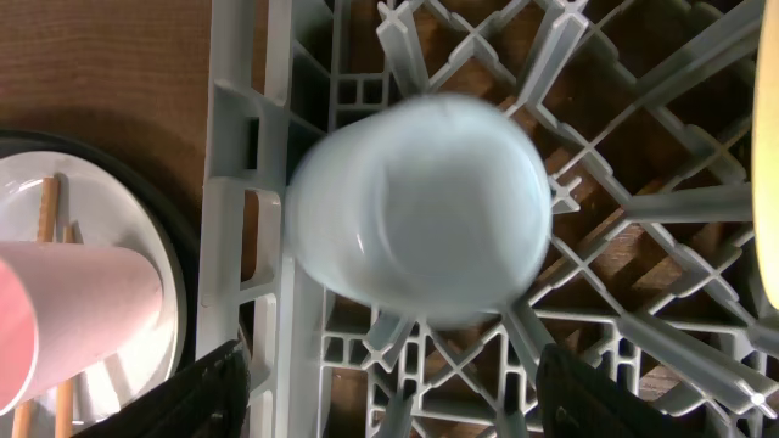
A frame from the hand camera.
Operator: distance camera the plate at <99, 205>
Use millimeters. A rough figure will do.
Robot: 245
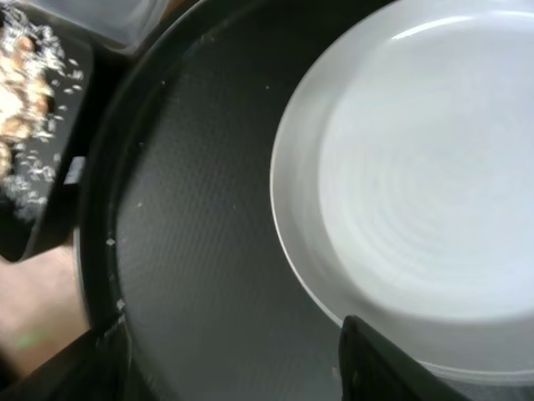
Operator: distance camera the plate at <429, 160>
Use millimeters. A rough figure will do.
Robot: 191
